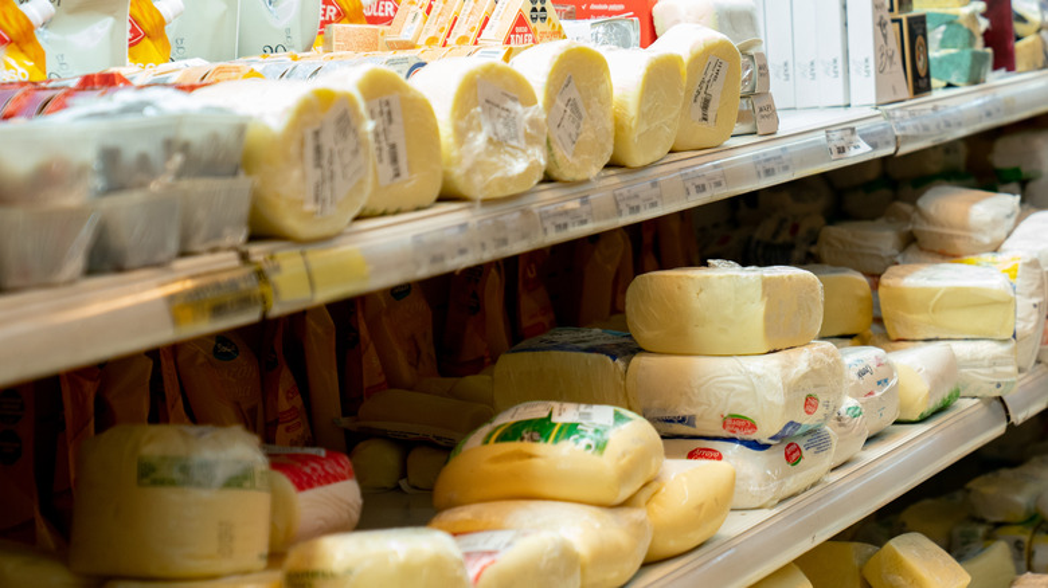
Input: Please estimate how far pixel x=989, y=293 lies from the plastic wrapped cheese at x=551, y=455. Answer in m. No need to be exact.
Output: 0.7
Input: Find the depth of the plastic wrapped cheese at x=551, y=455. Answer in m. No need to be exact.
Output: 1.2
Input: Does the camera see pixel x=313, y=504 from a shorter distance than the pale yellow cheese block at x=724, y=309?
Output: Yep.
Input: Can you tell how far pixel x=848, y=498 is from the camera, in m? No need to be exact.
Output: 1.4
